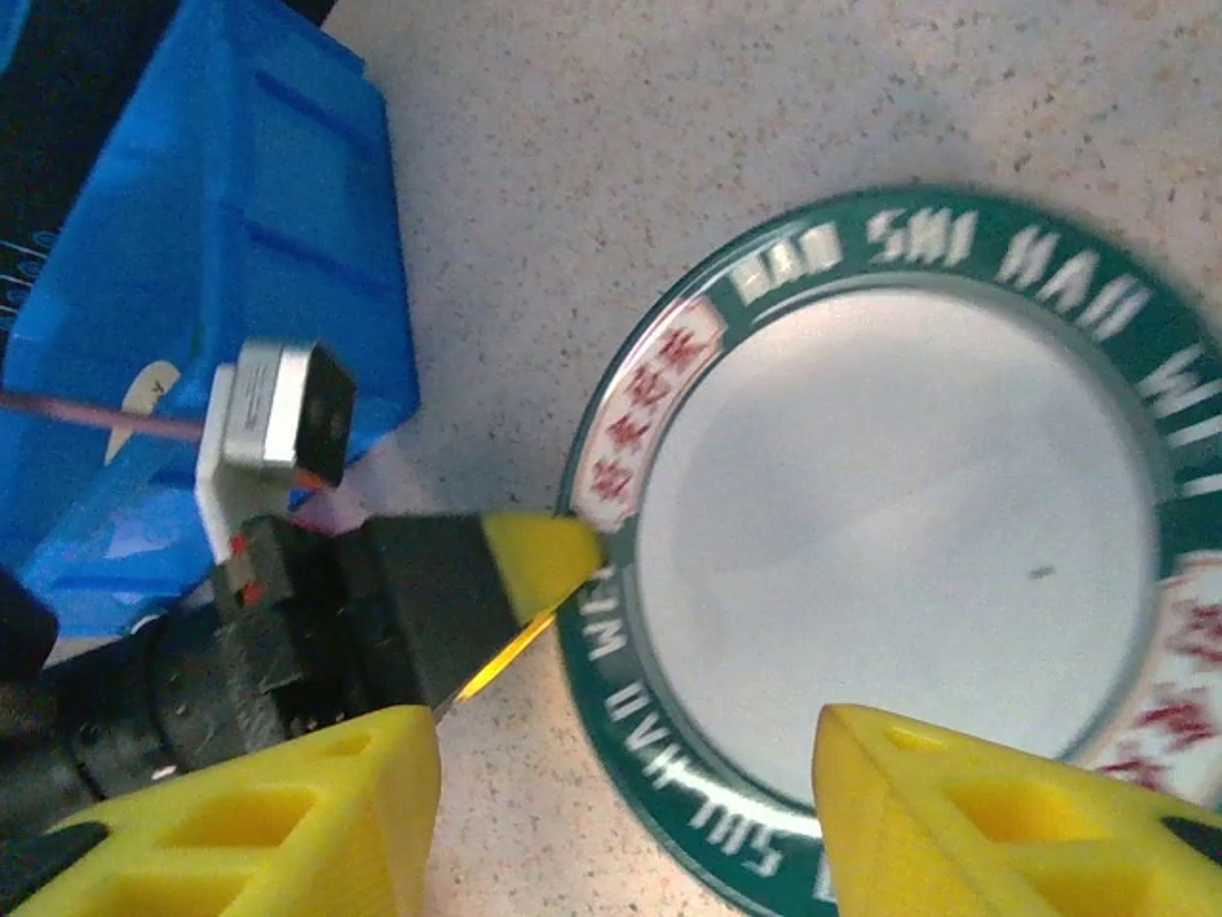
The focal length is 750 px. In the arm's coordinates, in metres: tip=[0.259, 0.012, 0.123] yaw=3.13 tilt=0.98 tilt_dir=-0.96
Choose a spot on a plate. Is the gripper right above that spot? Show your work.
Plate: pixel (898, 463)
Where the gripper would land: (939, 711)
Error right in the image ~ -0.002 m
Error up in the image ~ 0.061 m
Image right, in the arm's axes = (cos(yaw), sin(yaw)) = (cos(3.13), sin(3.13)) = (-1.000, 0.012)
Image up, in the arm's axes = (-sin(yaw), cos(yaw)) = (-0.012, -1.000)
Move = error right * image right + error up * image up = -0.002 * (-1.000, 0.012) + 0.061 * (-0.012, -1.000) = (0.001, -0.061) m
Target = tip + move = (0.259, 0.012) + (0.001, -0.061) = (0.260, -0.049) m
Distance to move = sqrt(0.001**2 + (-0.061)**2) = 0.061 m
Lined up (within 0.02 m)? 0.061 >= 0.02, so no
